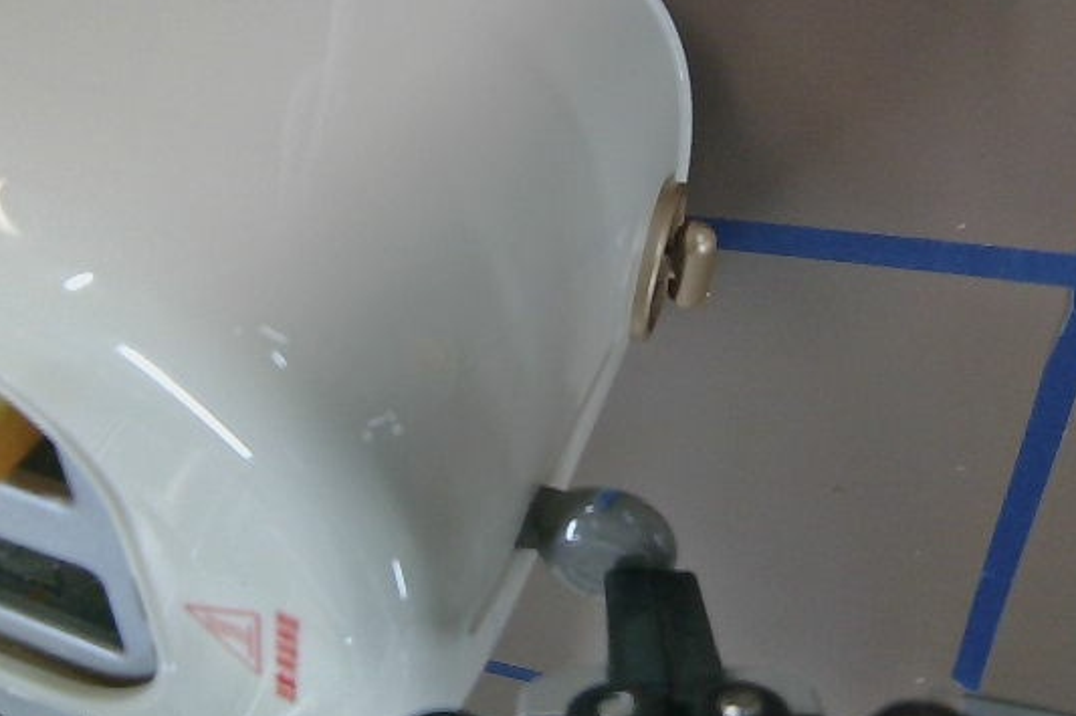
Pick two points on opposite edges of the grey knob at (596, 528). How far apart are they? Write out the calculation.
Real span: about 1.8 cm
Edges: (595, 594), (598, 489)
Span in pixels = sqrt((598 - 595)^2 + (594 - 489)^2) = 105 px
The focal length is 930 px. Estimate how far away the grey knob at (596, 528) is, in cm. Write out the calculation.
Depth = focal length * real span / span in pixels = 930 * 1.8 / 105 = 15.9 cm
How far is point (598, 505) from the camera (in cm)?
16.3
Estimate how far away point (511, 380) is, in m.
0.148
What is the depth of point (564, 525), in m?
0.162
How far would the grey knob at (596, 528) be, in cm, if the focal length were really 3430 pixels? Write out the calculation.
Depth = focal length * real span / span in pixels = 3430 * 1.8 / 105 = 58.8 cm
